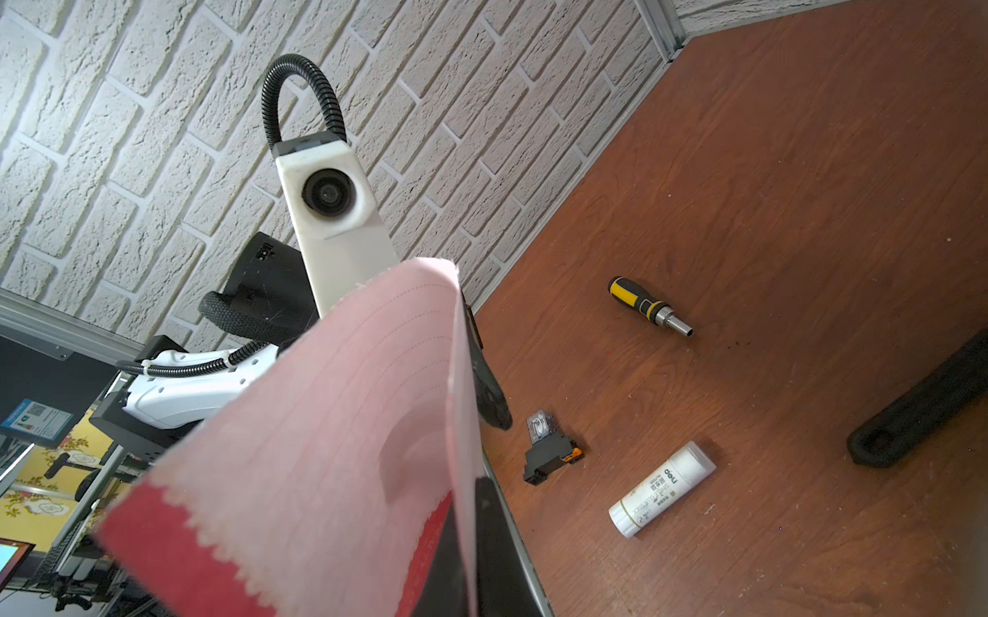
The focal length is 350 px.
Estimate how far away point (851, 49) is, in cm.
39.3
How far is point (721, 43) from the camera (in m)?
0.55
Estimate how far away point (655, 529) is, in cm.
30.8
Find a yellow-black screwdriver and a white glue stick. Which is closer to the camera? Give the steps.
Yellow-black screwdriver: pixel (625, 290), depth ≈ 42.2 cm
White glue stick: pixel (687, 466), depth ≈ 29.3 cm
Compare the depths: 29.3 < 42.2
Answer: white glue stick
